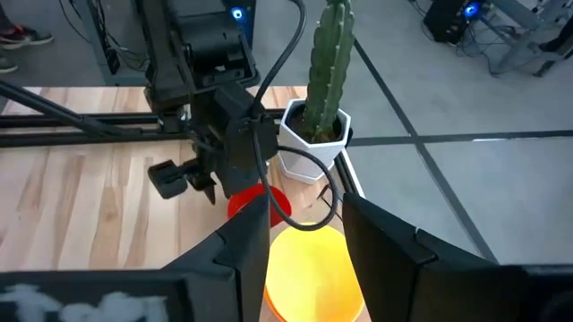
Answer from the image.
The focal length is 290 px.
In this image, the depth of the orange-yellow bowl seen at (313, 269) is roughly 35.9 centimetres.
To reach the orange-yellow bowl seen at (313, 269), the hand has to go right.
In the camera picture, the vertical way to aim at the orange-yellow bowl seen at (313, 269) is down.
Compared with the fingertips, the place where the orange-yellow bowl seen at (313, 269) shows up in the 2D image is lower.
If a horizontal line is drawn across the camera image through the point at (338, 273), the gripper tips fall above it.
